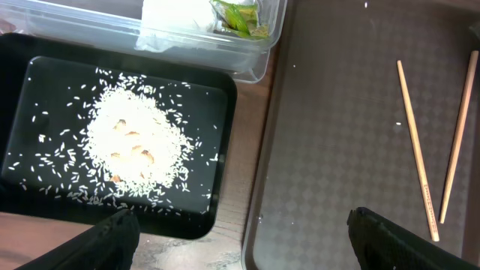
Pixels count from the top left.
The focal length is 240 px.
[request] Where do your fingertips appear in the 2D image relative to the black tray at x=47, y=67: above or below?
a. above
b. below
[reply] b
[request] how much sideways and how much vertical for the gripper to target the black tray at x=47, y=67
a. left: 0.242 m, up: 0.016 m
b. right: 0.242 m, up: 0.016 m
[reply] a
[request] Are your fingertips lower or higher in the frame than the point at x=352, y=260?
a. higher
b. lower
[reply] a
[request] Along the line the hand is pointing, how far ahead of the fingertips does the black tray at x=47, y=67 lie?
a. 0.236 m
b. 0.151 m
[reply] a
